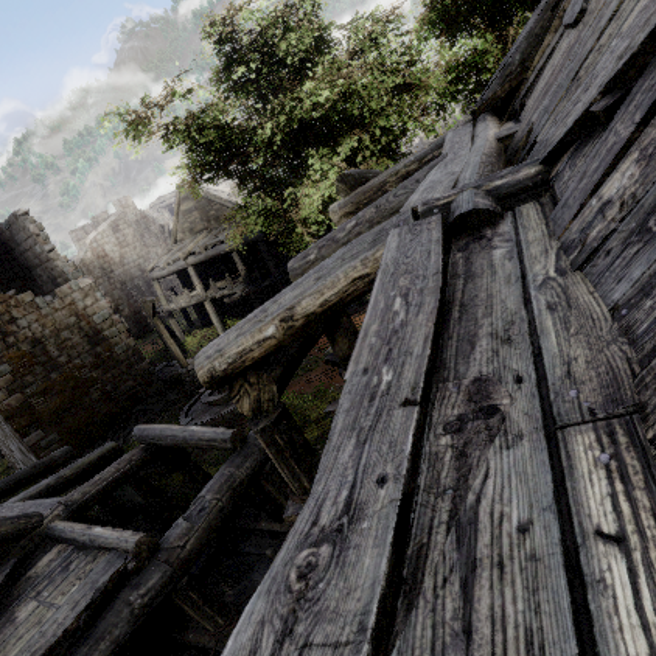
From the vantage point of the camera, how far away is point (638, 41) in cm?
222

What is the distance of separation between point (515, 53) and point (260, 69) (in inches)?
407

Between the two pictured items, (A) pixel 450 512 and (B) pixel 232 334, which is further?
(B) pixel 232 334

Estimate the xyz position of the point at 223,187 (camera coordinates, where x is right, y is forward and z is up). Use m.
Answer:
(-11.41, 57.27, 15.63)

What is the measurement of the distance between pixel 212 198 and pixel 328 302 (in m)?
27.3

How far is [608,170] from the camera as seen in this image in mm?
2137

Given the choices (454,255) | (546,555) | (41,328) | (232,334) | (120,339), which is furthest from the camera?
(120,339)

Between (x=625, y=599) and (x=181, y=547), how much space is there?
777cm

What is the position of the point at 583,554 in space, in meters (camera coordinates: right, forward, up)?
(0.54, 0.99, -0.48)

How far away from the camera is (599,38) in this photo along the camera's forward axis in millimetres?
3457

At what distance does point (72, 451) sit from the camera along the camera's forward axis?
44.1 feet

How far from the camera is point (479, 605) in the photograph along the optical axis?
3.32ft

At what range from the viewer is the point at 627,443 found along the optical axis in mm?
1170

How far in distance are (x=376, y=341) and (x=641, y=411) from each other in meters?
1.11

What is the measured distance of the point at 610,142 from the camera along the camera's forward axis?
2.24m

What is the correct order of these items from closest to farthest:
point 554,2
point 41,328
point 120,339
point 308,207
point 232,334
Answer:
point 232,334, point 554,2, point 308,207, point 41,328, point 120,339

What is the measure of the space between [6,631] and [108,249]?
44683mm

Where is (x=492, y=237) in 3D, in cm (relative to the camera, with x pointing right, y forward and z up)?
(96, 282, 52)

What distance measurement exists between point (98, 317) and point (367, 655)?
24753 mm

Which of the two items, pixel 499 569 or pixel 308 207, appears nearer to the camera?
pixel 499 569

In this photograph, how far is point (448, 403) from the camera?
1.64 metres

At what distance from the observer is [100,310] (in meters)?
23.6

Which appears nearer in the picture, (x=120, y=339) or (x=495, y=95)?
(x=495, y=95)
